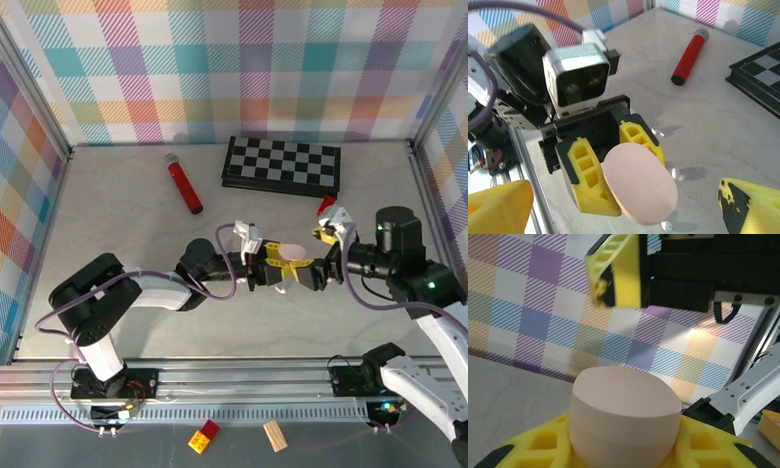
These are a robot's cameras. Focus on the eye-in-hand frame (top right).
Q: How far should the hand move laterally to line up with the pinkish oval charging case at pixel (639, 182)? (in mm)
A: 10 millimeters right
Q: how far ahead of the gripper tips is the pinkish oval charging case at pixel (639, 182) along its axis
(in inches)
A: approx. 1.1 inches
